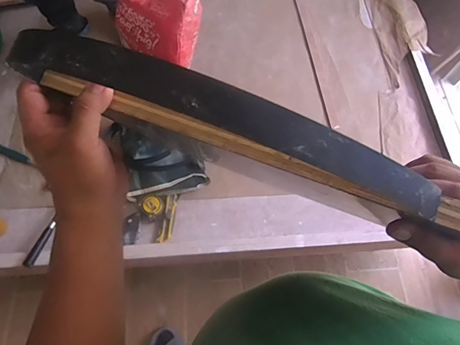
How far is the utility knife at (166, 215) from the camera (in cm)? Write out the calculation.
Edge pixels: (169, 194), (163, 243)
Real size across the view ≈ 14.4 cm
Size in pixels = √((169 - 163)² + (243 - 194)²) = 49 px
Focal length ≈ 360 px
Distance from the camera = focal length · real size / size in pixels = 360 · 14.4 / 49 = 105.8 cm
